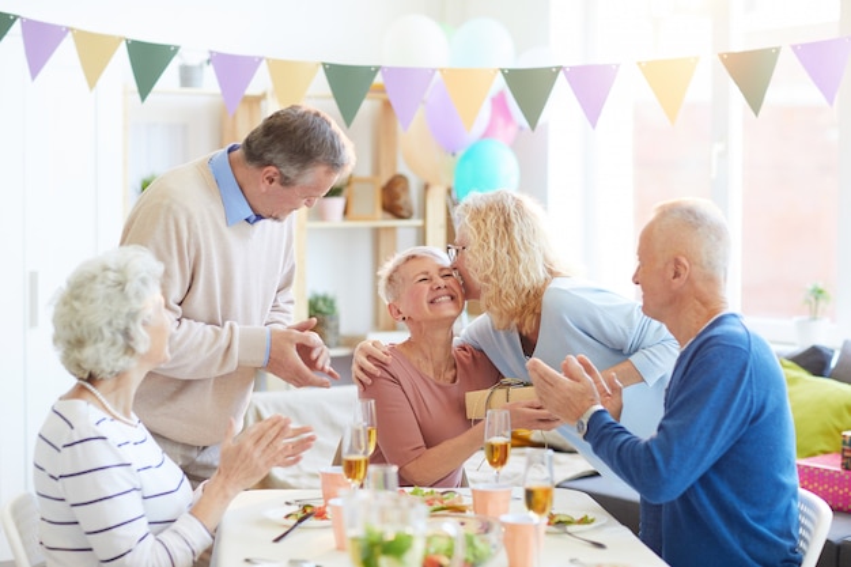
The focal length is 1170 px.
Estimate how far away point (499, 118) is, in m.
5.215
